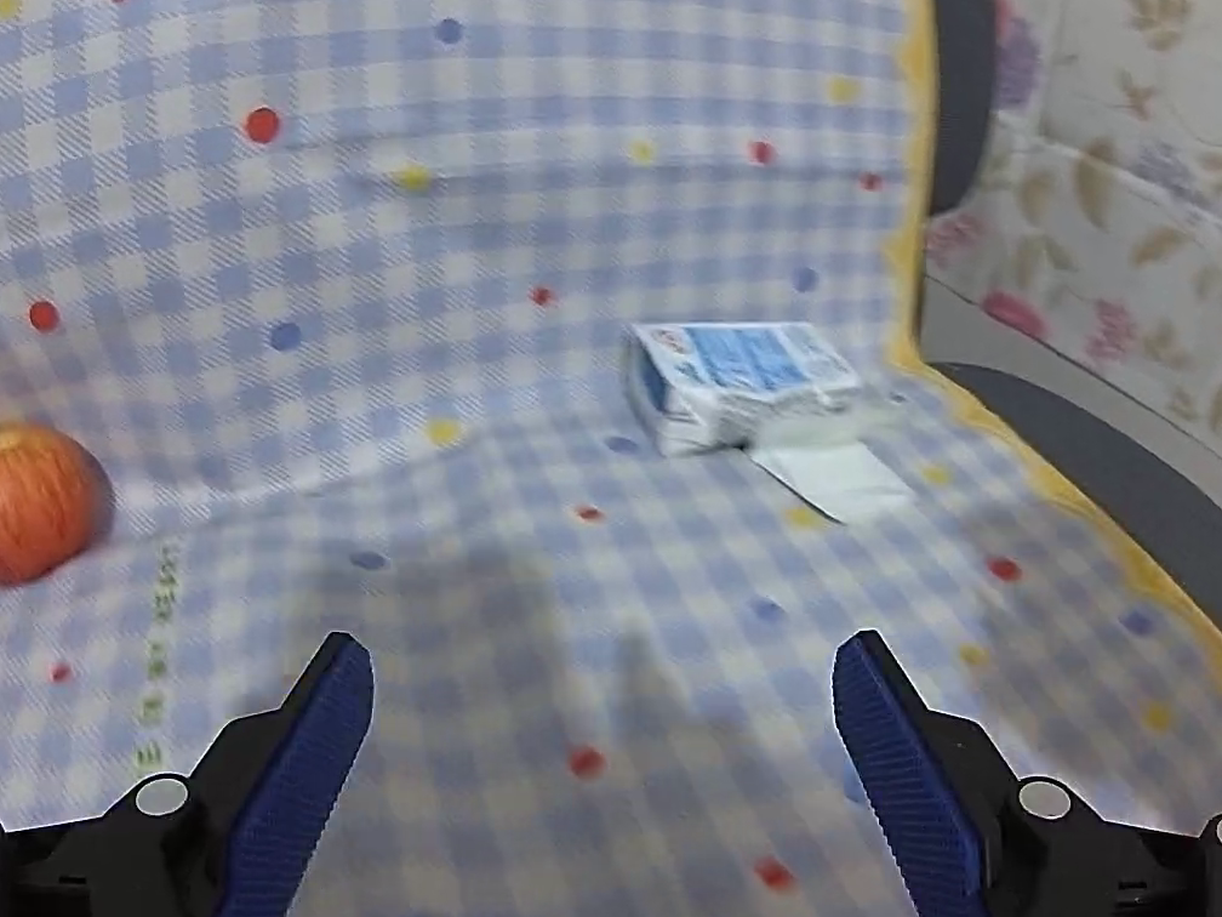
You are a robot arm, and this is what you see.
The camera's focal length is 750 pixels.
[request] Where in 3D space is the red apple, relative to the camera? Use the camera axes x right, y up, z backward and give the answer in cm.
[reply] (-25.4, -1.8, -25.8)
